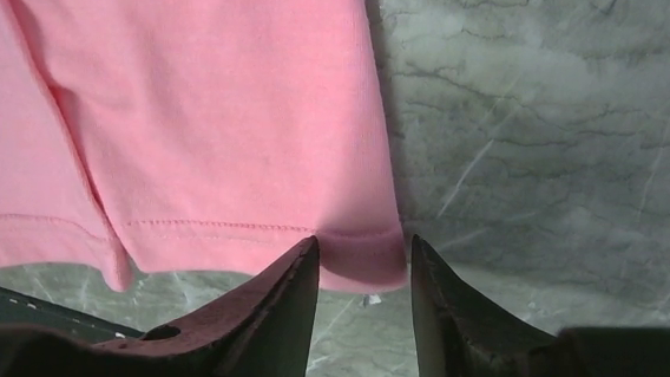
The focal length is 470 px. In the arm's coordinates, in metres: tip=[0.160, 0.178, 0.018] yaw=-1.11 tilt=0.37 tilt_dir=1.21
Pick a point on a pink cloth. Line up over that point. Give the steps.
Pink cloth: at (188, 112)
Spot straight below the gripper: (365, 245)
Offset right in the image ~ -0.054 m
Offset up in the image ~ 0.041 m
Image right, in the arm's axes = (cos(yaw), sin(yaw)) = (cos(-1.11), sin(-1.11)) = (0.445, -0.896)
Image up, in the arm's axes = (-sin(yaw), cos(yaw)) = (0.896, 0.445)
Move = offset right * image right + offset up * image up = -0.054 * (0.445, -0.896) + 0.041 * (0.896, 0.445) = (0.013, 0.067) m
Target = tip + move = (0.160, 0.178) + (0.013, 0.067) = (0.173, 0.245) m
Length of the move = sqrt(0.013**2 + 0.067**2) = 0.068 m
Lined up before moving (within 0.02 m)? 0.068 >= 0.02, so no
